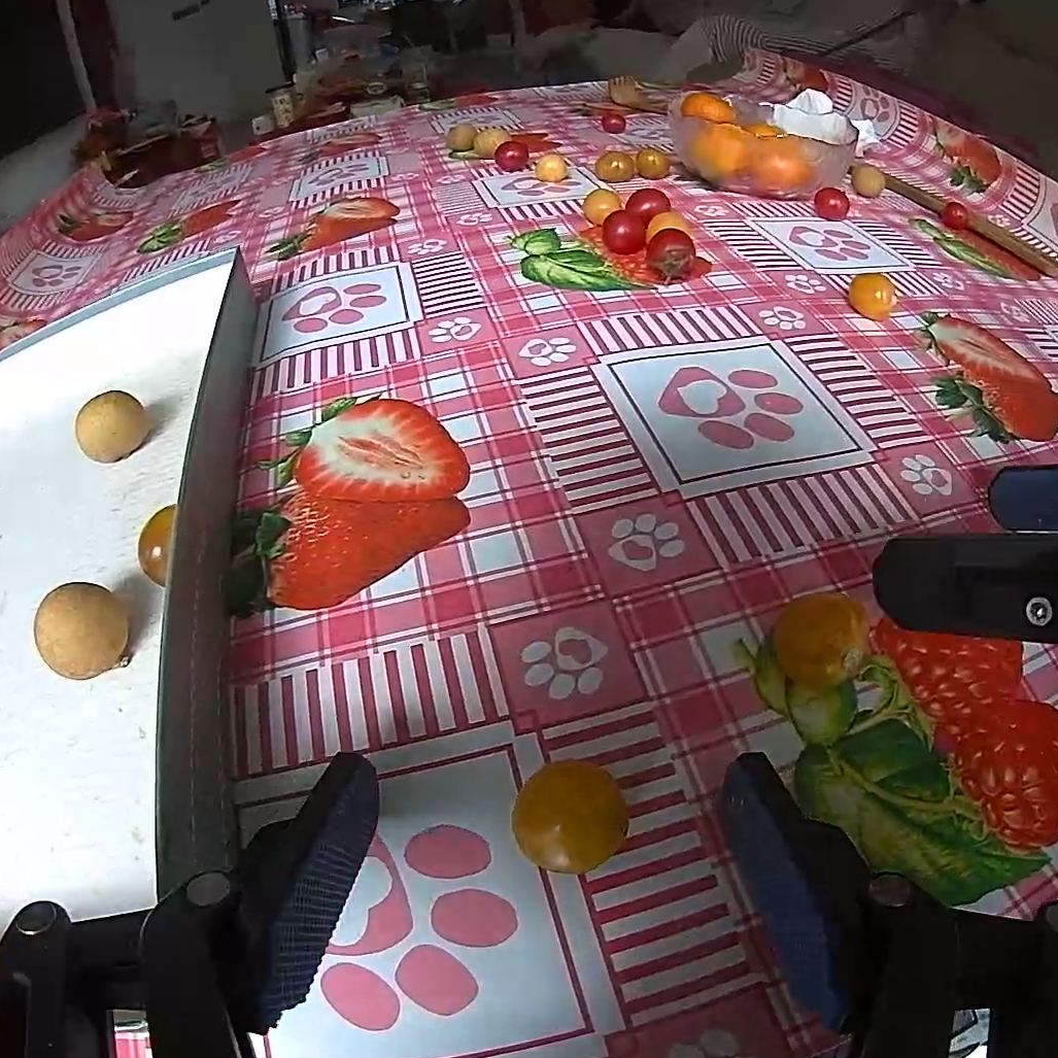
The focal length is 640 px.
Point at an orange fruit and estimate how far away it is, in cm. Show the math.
Pixel: (569, 816)
Endpoints: (511, 817), (627, 817)
Apparent size = 627 - 511 = 116 px
Real size ≈ 2.1 cm
Distance = focal length * real size / apparent size = 640 * 2.1 / 116 = 11.6 cm
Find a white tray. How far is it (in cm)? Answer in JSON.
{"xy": [30, 774], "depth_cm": 12.2}
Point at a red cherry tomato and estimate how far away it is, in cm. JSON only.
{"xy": [648, 202], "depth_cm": 26.9}
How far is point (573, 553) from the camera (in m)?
0.161
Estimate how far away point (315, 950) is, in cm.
7.9
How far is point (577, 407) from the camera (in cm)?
19.5
